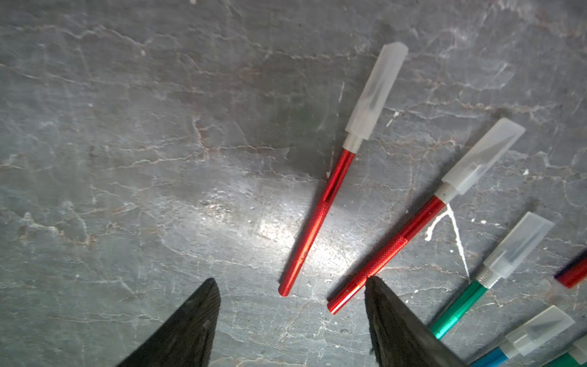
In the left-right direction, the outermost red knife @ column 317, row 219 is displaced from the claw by 1.4 cm to the right.
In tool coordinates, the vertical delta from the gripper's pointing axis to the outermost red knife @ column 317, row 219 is 1.5 cm up.
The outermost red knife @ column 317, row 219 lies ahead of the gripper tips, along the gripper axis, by 3.1 cm.
